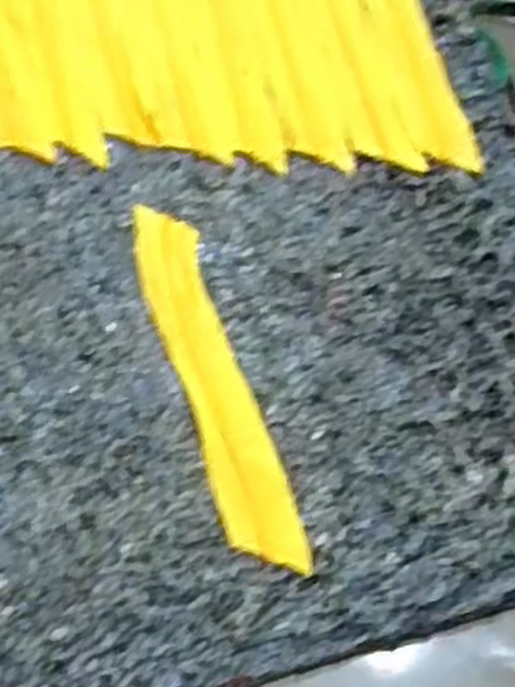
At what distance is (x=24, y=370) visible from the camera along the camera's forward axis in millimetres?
402

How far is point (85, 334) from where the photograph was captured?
0.413 m

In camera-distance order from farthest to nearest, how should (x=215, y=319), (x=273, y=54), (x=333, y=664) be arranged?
(x=273, y=54) > (x=215, y=319) > (x=333, y=664)

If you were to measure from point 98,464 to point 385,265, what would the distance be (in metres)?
0.165

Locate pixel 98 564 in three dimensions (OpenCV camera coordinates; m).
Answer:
(-0.066, 0.092, 0.375)

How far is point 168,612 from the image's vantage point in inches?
14.67

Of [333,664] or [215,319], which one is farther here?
[215,319]

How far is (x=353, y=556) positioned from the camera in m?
0.393

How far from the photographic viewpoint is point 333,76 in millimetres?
480

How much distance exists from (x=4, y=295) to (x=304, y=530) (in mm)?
169

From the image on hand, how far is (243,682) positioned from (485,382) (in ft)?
0.573

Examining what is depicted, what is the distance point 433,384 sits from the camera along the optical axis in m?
0.427

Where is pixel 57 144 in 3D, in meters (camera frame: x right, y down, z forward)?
(-0.094, -0.092, 0.443)

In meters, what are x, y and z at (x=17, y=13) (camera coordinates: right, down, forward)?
(-0.118, -0.160, 0.470)

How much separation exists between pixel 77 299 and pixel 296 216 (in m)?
0.112

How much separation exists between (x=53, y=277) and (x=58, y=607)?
0.148m

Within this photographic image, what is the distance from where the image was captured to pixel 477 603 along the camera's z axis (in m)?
0.395

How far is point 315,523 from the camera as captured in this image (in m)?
0.396

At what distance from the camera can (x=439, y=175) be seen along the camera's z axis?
0.468m

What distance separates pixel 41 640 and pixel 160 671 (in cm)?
5.0

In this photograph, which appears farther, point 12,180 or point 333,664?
point 12,180

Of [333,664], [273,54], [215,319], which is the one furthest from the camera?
[273,54]

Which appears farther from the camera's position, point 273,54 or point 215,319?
point 273,54
